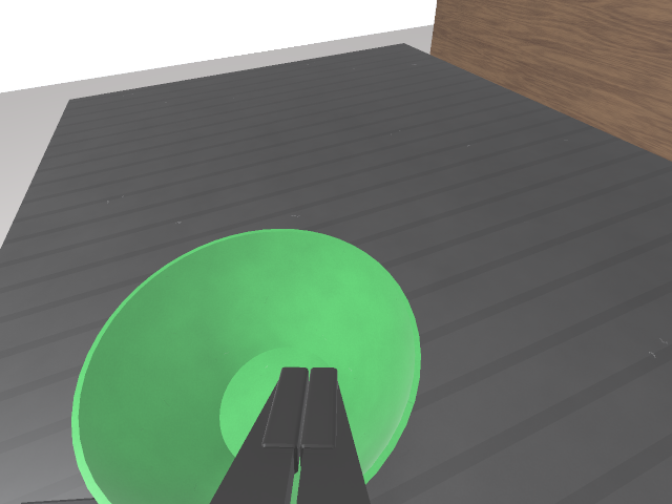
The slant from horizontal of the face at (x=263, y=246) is 79°.
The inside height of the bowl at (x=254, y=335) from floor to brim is 2.7 in.
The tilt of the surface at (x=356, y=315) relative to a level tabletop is 64°.
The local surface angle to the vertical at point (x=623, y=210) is 90°.
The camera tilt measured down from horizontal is 45°.
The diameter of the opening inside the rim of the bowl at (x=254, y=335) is 5.1 in.
